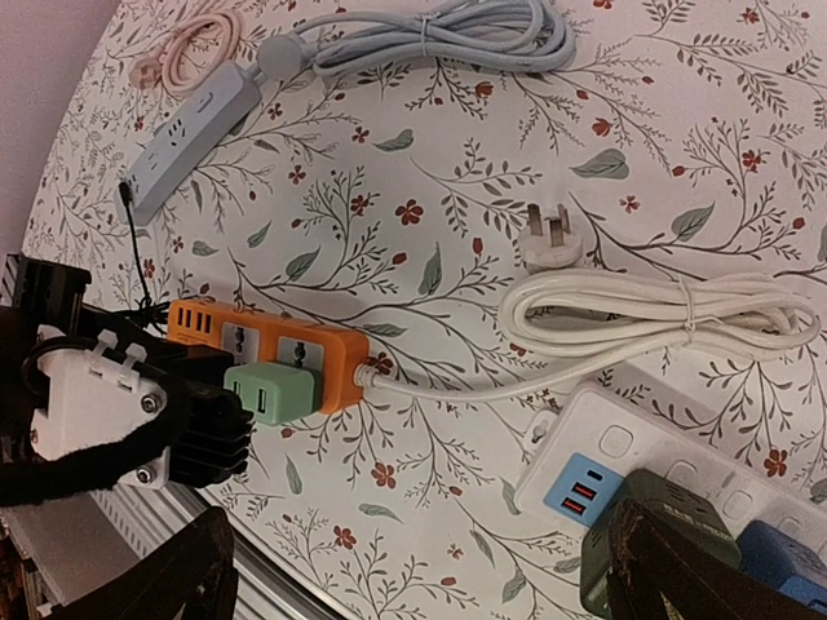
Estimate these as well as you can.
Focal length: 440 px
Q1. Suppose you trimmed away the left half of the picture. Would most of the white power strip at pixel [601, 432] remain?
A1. yes

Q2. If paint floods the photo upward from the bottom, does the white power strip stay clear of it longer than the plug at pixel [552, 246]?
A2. no

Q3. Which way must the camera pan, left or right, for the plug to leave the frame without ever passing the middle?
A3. left

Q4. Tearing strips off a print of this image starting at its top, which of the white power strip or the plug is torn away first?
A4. the plug

